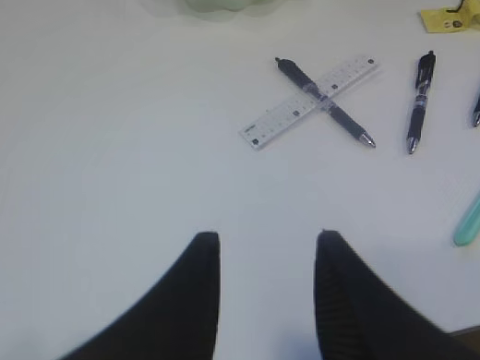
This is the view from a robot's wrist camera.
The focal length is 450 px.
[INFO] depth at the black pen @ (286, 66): 0.476 m
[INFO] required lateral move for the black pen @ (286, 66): right
